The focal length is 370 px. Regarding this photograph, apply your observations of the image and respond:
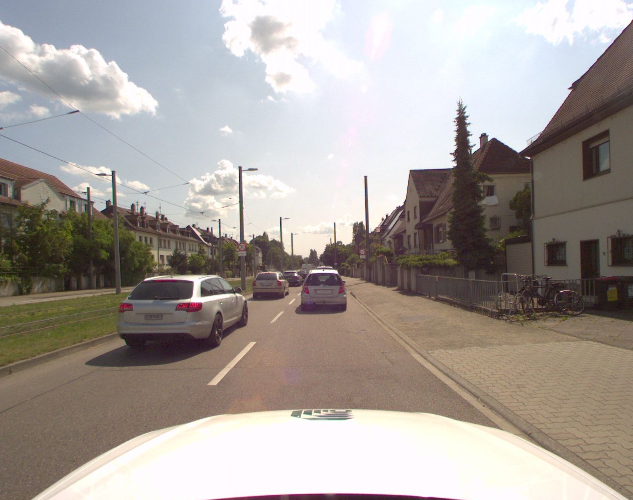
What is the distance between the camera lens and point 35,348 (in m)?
7.02

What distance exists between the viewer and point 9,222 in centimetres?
3267

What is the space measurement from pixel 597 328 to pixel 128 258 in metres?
45.9

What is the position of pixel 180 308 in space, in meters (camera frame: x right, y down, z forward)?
(-2.39, 1.03, 6.50)

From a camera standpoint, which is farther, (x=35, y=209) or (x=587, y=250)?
(x=35, y=209)

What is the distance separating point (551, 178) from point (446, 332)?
1032 centimetres

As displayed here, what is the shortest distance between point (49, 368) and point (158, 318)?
5.79 feet

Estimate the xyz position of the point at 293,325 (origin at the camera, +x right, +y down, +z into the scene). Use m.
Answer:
(-0.61, 2.06, 10.05)

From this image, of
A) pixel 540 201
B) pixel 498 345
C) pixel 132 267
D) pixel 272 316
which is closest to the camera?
pixel 498 345

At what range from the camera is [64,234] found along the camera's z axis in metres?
37.0

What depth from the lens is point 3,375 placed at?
5504 mm

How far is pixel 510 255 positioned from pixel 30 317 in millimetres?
20938

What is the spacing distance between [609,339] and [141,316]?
8510mm

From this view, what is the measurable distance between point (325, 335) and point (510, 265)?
1427 centimetres

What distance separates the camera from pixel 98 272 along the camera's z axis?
41097 millimetres

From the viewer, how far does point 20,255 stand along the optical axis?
32.1 m

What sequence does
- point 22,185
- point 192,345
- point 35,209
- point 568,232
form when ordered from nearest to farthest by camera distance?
1. point 192,345
2. point 568,232
3. point 35,209
4. point 22,185

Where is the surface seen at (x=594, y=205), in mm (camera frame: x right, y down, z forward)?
(9400, -1450, 12622)

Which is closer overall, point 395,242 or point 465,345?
point 465,345

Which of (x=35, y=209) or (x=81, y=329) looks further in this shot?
(x=35, y=209)

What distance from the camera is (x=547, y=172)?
15335 mm

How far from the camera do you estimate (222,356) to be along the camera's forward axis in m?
6.63

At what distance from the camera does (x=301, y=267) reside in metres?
64.1
